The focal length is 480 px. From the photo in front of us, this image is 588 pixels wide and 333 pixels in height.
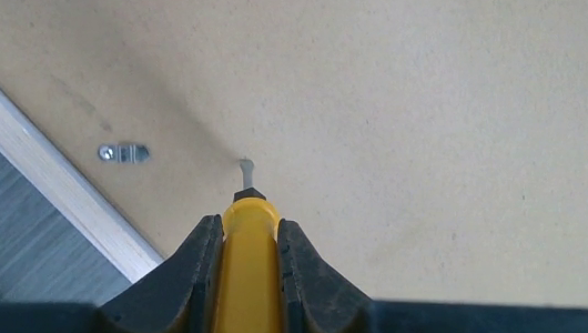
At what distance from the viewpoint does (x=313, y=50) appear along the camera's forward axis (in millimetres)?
219

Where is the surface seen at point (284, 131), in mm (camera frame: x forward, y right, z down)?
(224, -5, -16)

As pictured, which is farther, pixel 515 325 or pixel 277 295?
pixel 277 295

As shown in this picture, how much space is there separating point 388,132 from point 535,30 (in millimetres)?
86

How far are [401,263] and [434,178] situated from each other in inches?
1.86

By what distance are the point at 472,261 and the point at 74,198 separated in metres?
0.201

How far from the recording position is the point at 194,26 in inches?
8.07

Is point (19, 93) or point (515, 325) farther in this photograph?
point (19, 93)

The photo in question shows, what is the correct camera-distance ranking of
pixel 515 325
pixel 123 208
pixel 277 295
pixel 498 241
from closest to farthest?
1. pixel 515 325
2. pixel 277 295
3. pixel 123 208
4. pixel 498 241

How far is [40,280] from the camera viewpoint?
222 millimetres

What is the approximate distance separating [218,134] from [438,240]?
0.414 feet

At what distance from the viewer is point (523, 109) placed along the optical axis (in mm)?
247

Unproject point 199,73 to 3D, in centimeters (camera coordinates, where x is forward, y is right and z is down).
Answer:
(21.0, -4.2, -4.1)

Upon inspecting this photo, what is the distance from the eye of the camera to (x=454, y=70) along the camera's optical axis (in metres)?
0.235

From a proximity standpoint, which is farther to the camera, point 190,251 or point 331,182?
point 331,182

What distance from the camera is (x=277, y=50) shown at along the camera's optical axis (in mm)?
215

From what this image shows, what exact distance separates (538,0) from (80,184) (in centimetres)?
22.9

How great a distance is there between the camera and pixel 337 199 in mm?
237

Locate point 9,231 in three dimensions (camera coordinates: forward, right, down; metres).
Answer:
(0.214, -0.134, 0.031)

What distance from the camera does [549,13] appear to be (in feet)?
0.788

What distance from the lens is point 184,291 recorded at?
0.277 feet

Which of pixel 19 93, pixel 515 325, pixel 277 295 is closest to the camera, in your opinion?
pixel 515 325

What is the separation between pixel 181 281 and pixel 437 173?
18.1 cm
